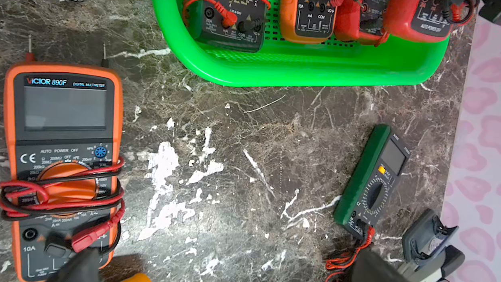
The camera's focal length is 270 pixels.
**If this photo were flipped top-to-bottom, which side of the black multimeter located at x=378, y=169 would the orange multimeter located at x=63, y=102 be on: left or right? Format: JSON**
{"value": "left"}

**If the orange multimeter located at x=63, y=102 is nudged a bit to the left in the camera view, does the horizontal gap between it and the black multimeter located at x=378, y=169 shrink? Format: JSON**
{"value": "no"}

